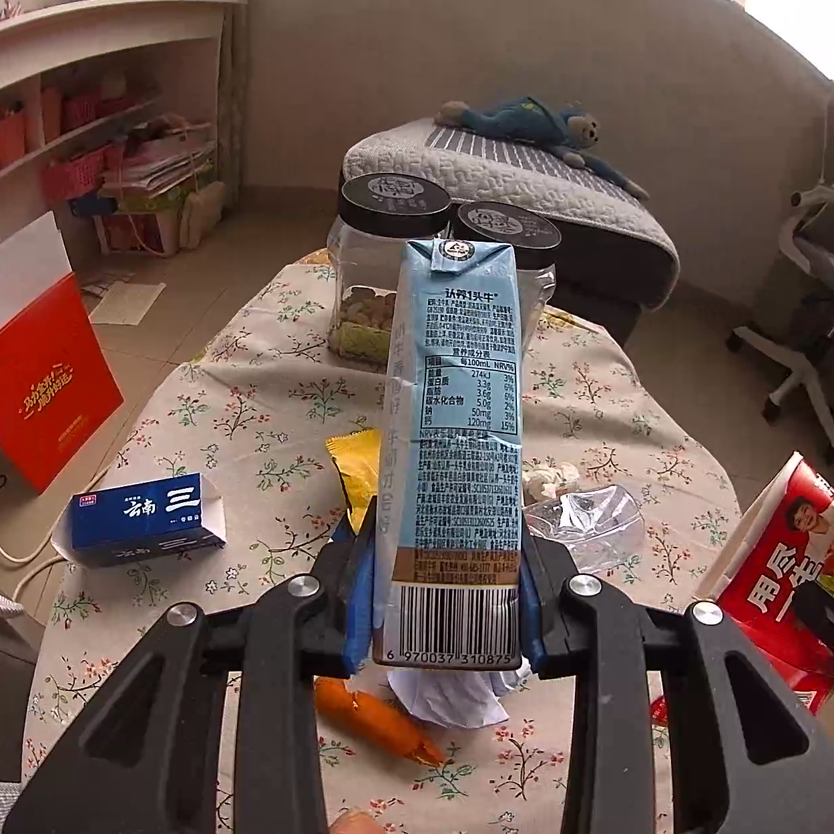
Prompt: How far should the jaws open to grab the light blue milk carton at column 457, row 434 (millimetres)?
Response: About 33 millimetres.

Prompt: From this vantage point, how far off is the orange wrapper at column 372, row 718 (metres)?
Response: About 0.183 metres.

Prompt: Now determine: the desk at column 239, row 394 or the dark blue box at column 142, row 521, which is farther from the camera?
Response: The desk.

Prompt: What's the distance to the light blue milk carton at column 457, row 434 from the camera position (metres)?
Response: About 0.095 metres.

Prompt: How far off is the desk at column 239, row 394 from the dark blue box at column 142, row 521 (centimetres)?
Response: About 17.0 centimetres.

